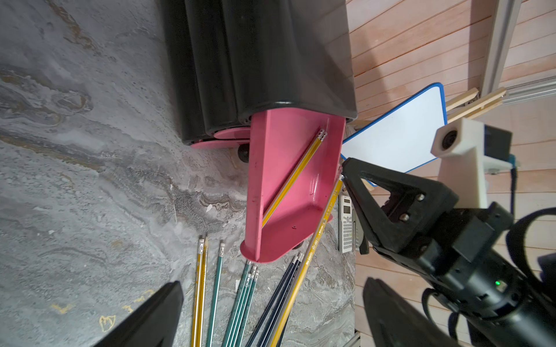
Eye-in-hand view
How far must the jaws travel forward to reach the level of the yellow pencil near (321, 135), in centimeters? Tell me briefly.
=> 21.9 cm forward.
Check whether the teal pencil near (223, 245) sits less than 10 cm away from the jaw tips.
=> No
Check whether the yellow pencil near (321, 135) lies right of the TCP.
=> Yes
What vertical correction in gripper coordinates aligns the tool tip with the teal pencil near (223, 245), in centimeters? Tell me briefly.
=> Shift 13.4 cm down.
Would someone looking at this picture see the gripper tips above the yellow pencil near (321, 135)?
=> No.
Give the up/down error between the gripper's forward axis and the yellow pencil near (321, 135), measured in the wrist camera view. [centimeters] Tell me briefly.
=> Nudge it 1.1 cm up.
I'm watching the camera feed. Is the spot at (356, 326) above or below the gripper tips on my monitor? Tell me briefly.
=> The spot at (356, 326) appears below the gripper tips in the photo.
